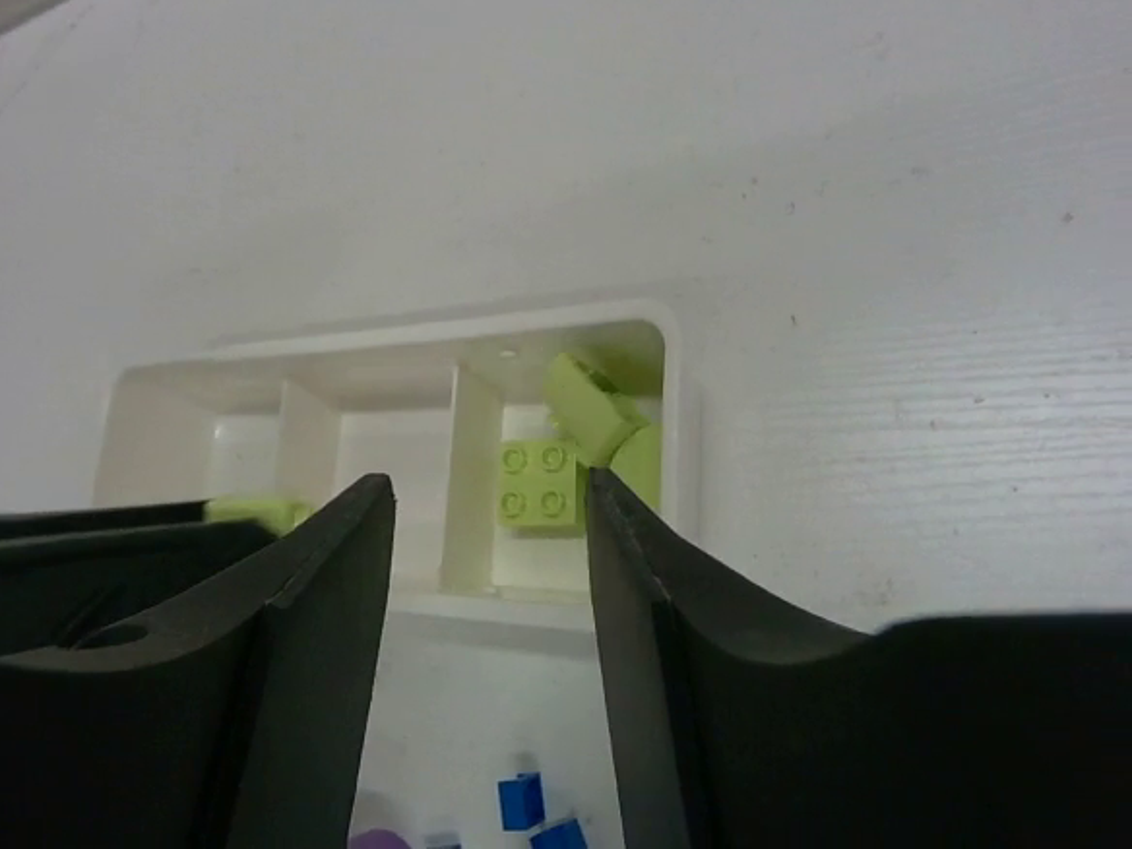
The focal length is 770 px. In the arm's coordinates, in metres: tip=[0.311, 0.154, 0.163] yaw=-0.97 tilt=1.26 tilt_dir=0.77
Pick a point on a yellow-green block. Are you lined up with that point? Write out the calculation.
Yellow-green block: pixel (539, 470)
Spot straight below the gripper: (695, 564)
Offset right in the picture ≈ -0.046 m
Offset up in the picture ≈ 0.034 m
Picture right, in the arm's axes = (cos(yaw), sin(yaw)) = (cos(-0.97), sin(-0.97)) = (0.565, -0.825)
Picture up, in the arm's axes = (-sin(yaw), cos(yaw)) = (0.825, 0.565)
Move = offset right × picture right + offset up × picture up = -0.046 × (0.565, -0.825) + 0.034 × (0.825, 0.565) = (0.002, 0.057) m
Target = tip + move = (0.311, 0.154) + (0.002, 0.057) = (0.313, 0.211) m
Distance to move = √(0.002² + 0.057²) = 0.057 m
Lined up (within 0.02 m)? 0.057 ≥ 0.02, so no
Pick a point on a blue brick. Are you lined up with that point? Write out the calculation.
Blue brick: pixel (522, 805)
Spot straight below the gripper: (695, 564)
Offset right in the picture ≈ -0.065 m
Offset up in the picture ≈ -0.078 m
Picture right, in the arm's axes = (cos(yaw), sin(yaw)) = (cos(-0.97), sin(-0.97)) = (0.565, -0.825)
Picture up, in the arm's axes = (-sin(yaw), cos(yaw)) = (0.825, 0.565)
Move = offset right × picture right + offset up × picture up = -0.065 × (0.565, -0.825) + (-0.078) × (0.825, 0.565) = (-0.101, 0.010) m
Target = tip + move = (0.311, 0.154) + (-0.101, 0.010) = (0.210, 0.164) m
Distance to move = √((-0.101)² + 0.010²) = 0.101 m
Lined up (within 0.02 m)? 0.101 ≥ 0.02, so no
